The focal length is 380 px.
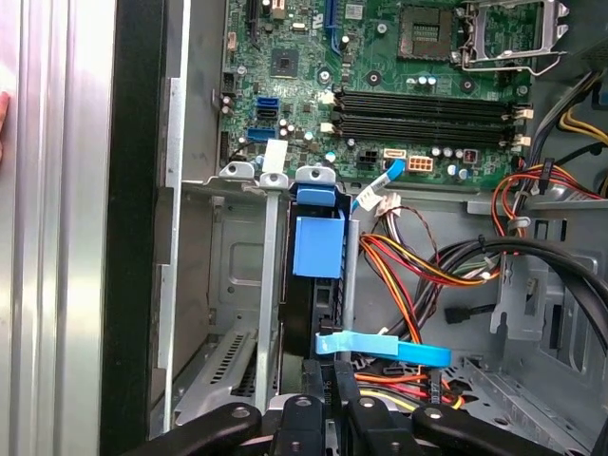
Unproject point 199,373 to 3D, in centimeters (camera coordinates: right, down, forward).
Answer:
(-6.9, 9.2, 24.4)

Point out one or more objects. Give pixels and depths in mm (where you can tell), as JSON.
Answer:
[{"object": "green motherboard", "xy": [380, 57], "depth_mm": 298}, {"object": "disk", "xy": [318, 249], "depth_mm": 165}, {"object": "metal-framed CPU socket", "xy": [503, 28], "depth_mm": 294}, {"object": "flat blue data cable", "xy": [385, 349]}, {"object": "grey sheet-metal drive cage", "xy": [238, 286], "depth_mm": 322}]

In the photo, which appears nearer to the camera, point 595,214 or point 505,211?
point 595,214

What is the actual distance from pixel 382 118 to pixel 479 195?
104mm

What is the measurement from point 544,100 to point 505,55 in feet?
0.190

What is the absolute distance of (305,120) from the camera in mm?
300

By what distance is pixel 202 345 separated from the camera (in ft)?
0.951

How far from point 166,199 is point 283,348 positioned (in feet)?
0.273

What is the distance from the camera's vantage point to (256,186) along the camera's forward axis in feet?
0.607

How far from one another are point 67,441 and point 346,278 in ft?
1.086

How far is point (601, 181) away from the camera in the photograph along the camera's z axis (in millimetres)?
309

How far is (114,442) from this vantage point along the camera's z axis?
0.504 feet

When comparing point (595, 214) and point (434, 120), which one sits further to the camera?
point (434, 120)

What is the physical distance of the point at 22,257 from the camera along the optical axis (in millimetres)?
326

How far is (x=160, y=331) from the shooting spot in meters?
0.157

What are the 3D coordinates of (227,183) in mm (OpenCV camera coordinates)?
(-37, -24, 184)

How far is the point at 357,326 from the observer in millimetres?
323

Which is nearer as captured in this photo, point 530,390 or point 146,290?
point 146,290
